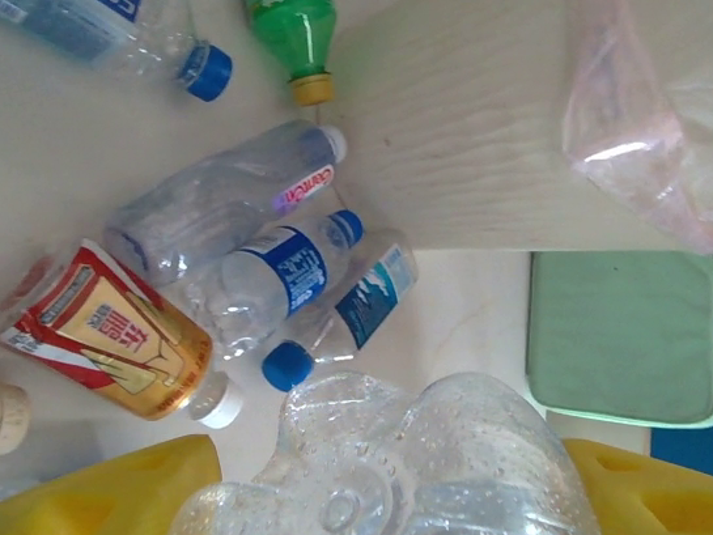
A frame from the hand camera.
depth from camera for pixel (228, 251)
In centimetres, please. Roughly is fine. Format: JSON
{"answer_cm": 32}
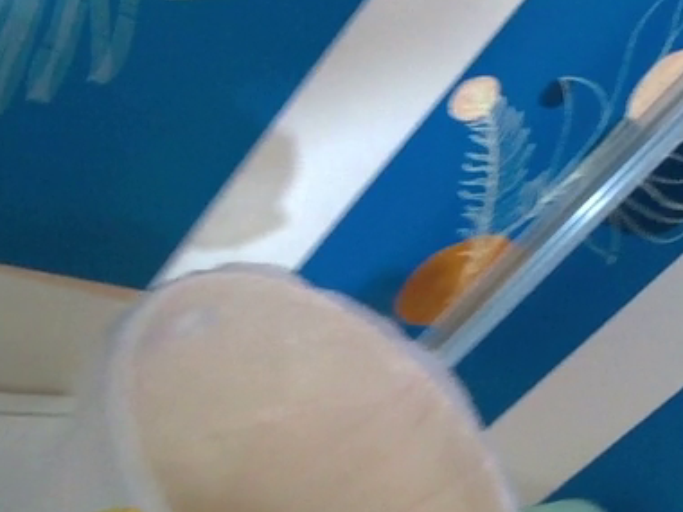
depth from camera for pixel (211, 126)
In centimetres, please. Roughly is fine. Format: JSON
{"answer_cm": 56}
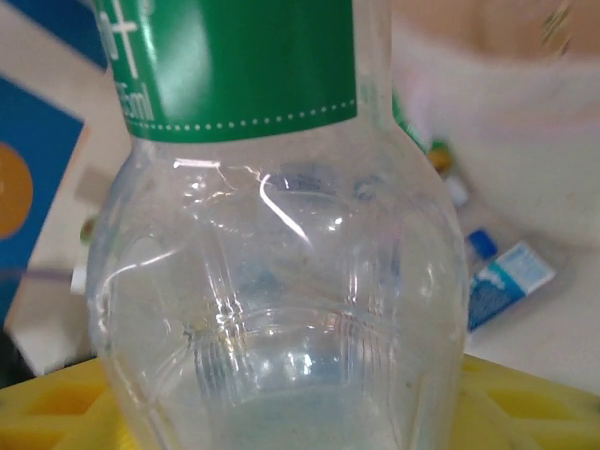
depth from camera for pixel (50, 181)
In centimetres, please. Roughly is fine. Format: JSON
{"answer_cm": 69}
